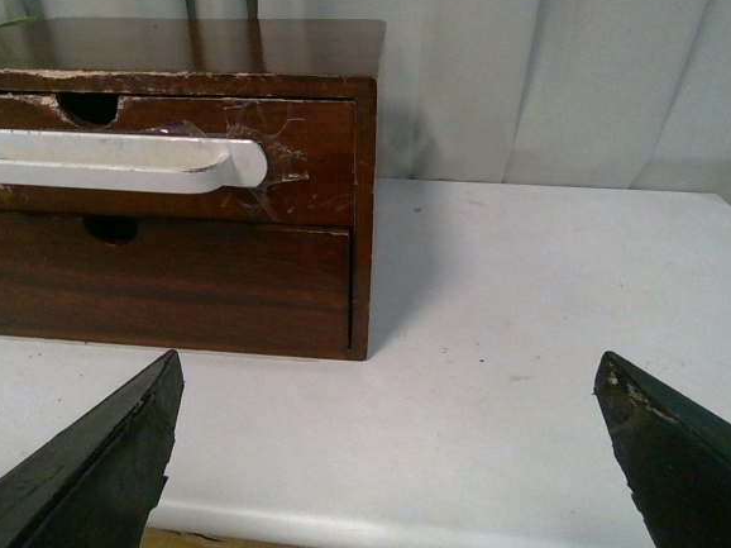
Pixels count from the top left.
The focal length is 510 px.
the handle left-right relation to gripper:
Left
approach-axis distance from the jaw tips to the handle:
21 cm
